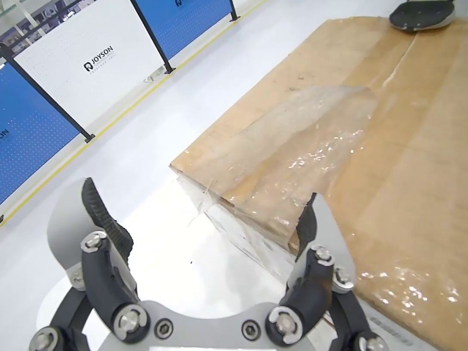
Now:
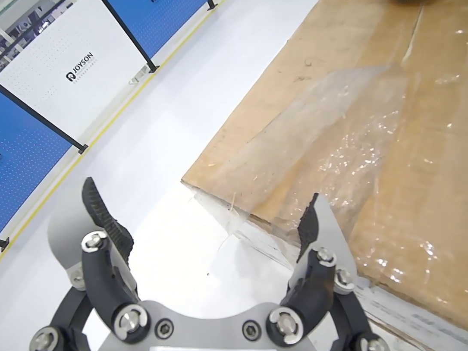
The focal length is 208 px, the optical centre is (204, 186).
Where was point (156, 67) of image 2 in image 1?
[172, 69]
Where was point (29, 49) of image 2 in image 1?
[51, 34]
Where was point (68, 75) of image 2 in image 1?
[86, 64]
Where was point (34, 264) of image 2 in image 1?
[24, 245]
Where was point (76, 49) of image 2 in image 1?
[97, 41]
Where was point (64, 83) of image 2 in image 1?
[81, 71]
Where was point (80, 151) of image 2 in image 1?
[86, 140]
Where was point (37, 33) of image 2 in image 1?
[61, 21]
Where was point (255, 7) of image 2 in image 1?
[275, 24]
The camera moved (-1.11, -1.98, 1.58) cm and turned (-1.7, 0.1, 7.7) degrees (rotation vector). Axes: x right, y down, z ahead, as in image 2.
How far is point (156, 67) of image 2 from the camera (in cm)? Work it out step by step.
Same point in image 1: (172, 69)
Lens distortion: small
Corrected for the turn = (172, 69) rotated by (1.7, -0.1, -7.7) degrees = (155, 66)
Disparity in x = 155 - 156 = -1 px, too small to triangulate
Estimated depth ≈ 279.8 cm
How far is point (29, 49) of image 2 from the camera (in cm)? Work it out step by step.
Same point in image 1: (51, 34)
Lens distortion: too large to triangulate
Estimated depth ≈ 190.8 cm
